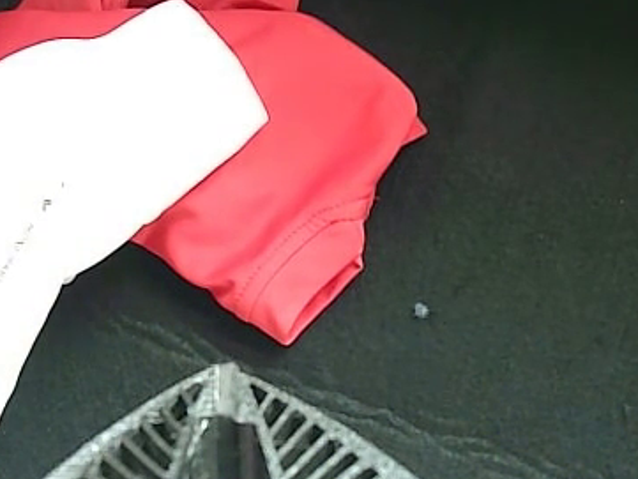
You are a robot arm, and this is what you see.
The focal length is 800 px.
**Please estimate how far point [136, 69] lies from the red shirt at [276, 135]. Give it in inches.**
2.9

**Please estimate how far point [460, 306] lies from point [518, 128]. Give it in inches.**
3.5

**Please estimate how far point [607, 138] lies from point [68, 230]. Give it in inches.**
9.6

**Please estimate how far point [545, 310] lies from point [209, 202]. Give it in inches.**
6.1

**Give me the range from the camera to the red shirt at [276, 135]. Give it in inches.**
14.3

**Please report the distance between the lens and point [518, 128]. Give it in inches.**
14.9

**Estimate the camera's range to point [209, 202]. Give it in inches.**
14.1

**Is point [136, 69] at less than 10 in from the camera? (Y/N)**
N

